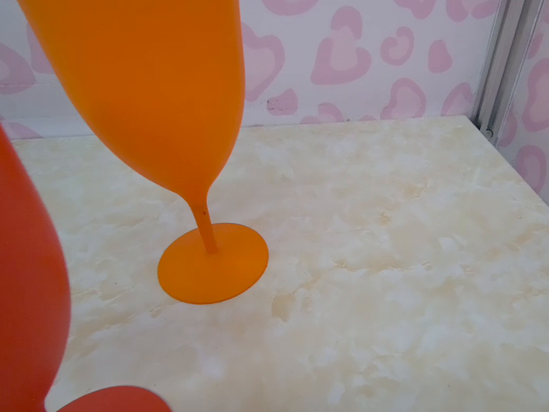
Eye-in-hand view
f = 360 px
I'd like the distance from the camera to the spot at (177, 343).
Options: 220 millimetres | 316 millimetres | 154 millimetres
220 millimetres
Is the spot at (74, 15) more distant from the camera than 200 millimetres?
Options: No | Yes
No
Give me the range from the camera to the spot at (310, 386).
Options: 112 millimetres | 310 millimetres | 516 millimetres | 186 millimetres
186 millimetres
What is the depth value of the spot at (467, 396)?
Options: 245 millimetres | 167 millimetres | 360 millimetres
167 millimetres
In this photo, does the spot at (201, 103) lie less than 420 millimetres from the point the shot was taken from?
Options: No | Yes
Yes
